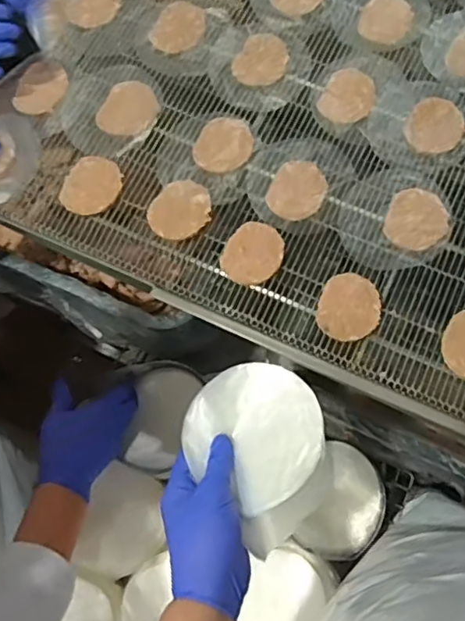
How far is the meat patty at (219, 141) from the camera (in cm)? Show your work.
Edges: (193, 145), (254, 145)
Physical size ≈ 7.0 cm
Size in the image = 254 - 193 = 61 px
Focal length ≈ 580 px
Distance from the camera = focal length × physical size / size in the image = 580 × 7.0 / 61 = 66.6 cm
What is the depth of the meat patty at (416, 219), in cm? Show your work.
Edges: (384, 219), (450, 219)
Physical size ≈ 7.3 cm
Size in the image = 450 - 384 = 66 px
Distance from the camera = focal length × physical size / size in the image = 580 × 7.3 / 66 = 64.2 cm
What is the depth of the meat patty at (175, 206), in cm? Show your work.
Edges: (147, 210), (211, 210)
Physical size ≈ 7.1 cm
Size in the image = 211 - 147 = 64 px
Distance from the camera = focal length × physical size / size in the image = 580 × 7.1 / 64 = 64.3 cm
